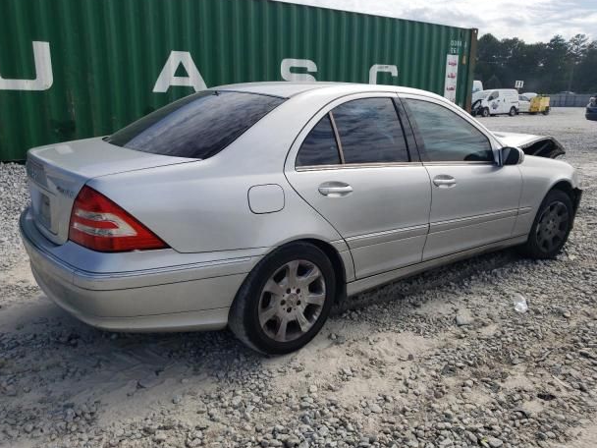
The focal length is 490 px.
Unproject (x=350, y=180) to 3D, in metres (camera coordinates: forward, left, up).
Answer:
(2.83, -0.30, 0.25)

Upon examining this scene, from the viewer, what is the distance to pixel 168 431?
2.21m

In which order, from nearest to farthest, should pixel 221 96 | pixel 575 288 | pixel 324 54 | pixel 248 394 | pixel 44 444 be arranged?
pixel 44 444 → pixel 248 394 → pixel 221 96 → pixel 575 288 → pixel 324 54

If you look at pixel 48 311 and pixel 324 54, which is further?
pixel 324 54

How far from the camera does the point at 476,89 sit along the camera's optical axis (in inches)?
1320

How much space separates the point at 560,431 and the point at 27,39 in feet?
24.1

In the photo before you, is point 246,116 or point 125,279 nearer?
point 125,279

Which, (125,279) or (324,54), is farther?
(324,54)

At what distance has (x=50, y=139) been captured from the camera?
7.04m

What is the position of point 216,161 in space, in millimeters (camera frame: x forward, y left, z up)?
(2425, 404, 308)

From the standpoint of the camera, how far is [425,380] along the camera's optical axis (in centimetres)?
262

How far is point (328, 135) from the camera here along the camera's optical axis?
2.85 m

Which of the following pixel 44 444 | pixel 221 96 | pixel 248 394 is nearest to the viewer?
pixel 44 444

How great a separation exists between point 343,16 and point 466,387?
25.8 ft

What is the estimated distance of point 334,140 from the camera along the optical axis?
286 cm

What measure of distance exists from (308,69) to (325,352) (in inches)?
271

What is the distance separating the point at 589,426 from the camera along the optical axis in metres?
2.27

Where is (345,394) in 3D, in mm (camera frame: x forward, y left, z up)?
(2488, -236, -860)

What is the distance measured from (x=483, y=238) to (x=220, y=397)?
235 cm

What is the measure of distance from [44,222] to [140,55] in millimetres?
5508

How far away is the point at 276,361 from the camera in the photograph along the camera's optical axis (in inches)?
109

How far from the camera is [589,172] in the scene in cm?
941

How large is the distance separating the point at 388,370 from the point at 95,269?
1.60 metres
